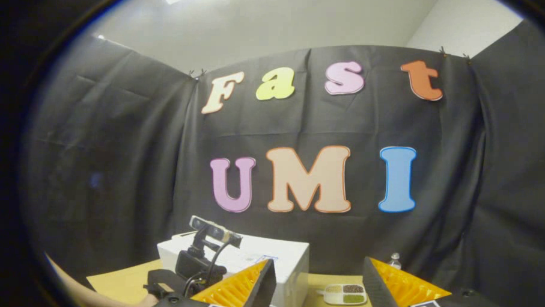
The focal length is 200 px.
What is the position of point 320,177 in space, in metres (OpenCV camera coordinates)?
(0.196, 0.109, 0.766)

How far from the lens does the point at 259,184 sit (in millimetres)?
875

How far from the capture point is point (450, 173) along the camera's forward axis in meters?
0.513

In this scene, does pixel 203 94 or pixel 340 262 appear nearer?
pixel 340 262

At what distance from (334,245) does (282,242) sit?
0.882 feet

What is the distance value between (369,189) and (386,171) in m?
0.107

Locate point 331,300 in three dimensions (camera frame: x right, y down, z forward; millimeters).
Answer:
(167, 553, 446)

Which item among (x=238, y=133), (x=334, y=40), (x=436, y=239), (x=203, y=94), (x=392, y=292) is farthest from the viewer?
(x=334, y=40)

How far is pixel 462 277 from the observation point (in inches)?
12.85

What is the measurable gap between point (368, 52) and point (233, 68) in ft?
2.599

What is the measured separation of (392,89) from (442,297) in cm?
89.0

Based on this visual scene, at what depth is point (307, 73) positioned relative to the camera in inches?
35.06

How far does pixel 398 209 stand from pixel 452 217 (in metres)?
0.261

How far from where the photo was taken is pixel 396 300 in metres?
0.059

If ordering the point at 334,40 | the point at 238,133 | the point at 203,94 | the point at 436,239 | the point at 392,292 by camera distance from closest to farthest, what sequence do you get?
the point at 392,292, the point at 436,239, the point at 238,133, the point at 203,94, the point at 334,40

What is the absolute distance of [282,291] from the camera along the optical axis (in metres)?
0.307

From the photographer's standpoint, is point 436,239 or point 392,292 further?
point 436,239

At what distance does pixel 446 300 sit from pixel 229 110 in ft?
3.643

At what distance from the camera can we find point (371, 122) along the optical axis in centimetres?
71.8

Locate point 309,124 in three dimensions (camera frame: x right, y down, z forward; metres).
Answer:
(0.156, -0.144, 0.831)

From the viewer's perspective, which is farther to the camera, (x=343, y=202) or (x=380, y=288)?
(x=343, y=202)

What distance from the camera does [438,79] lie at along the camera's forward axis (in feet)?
1.971

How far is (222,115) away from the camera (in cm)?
105.4
